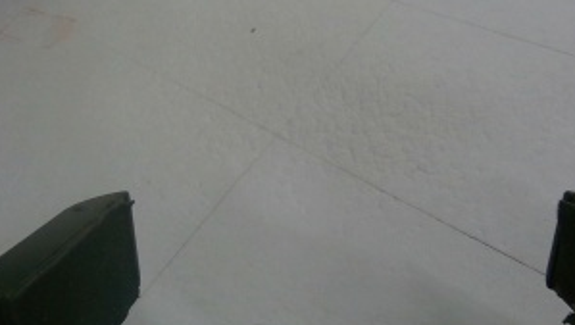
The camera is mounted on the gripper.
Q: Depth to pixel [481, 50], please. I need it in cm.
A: 18.1 centimeters
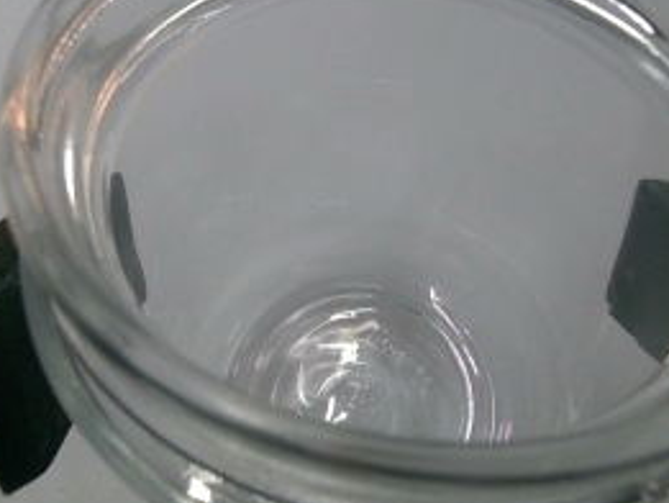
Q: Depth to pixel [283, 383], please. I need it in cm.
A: 14.8 centimeters
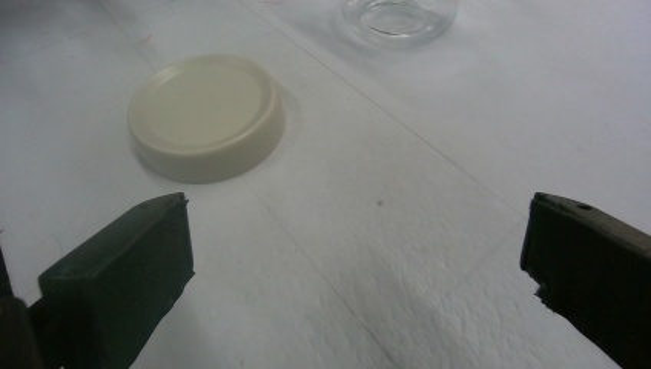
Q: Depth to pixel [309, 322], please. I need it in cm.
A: 13.6 centimeters
